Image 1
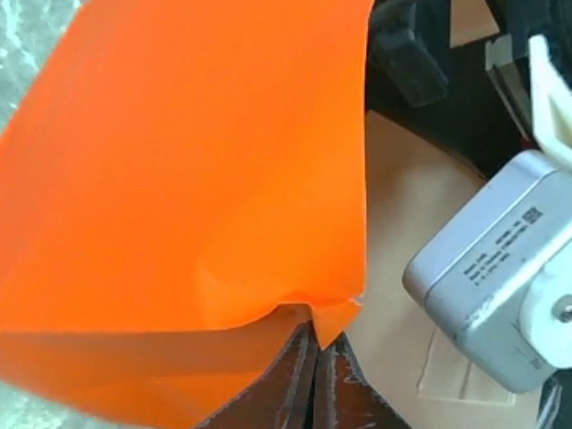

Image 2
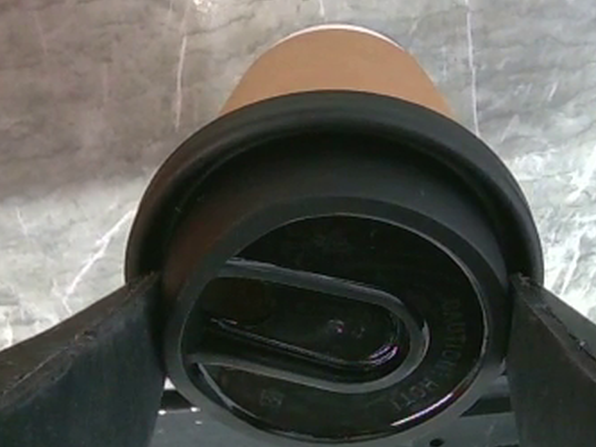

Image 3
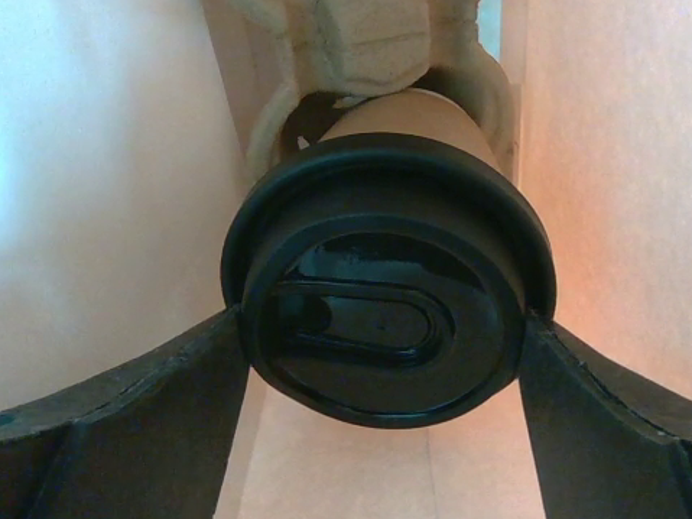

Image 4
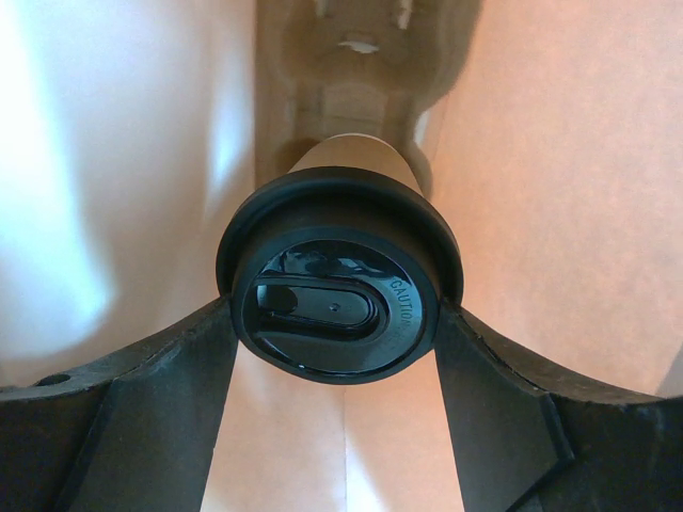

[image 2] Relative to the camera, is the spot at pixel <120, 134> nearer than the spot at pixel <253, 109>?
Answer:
No.
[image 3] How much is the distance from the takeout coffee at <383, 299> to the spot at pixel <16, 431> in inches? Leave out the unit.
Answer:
3.1
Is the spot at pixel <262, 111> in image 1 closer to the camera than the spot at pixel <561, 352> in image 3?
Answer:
No.
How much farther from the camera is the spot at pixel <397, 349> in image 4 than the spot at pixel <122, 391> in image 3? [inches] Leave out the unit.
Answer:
1.9
